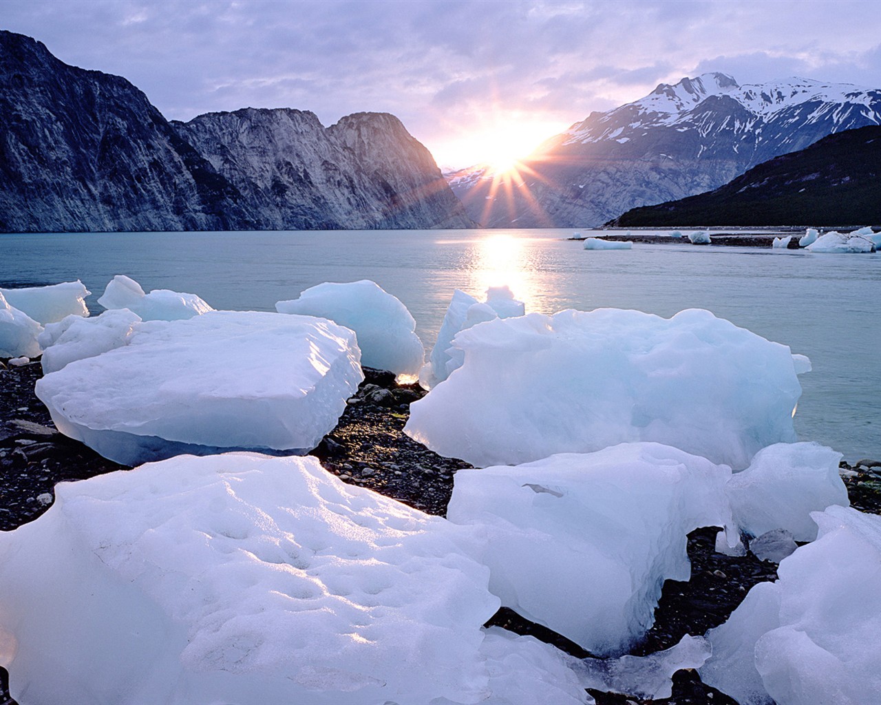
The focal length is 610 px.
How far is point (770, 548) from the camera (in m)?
3.59
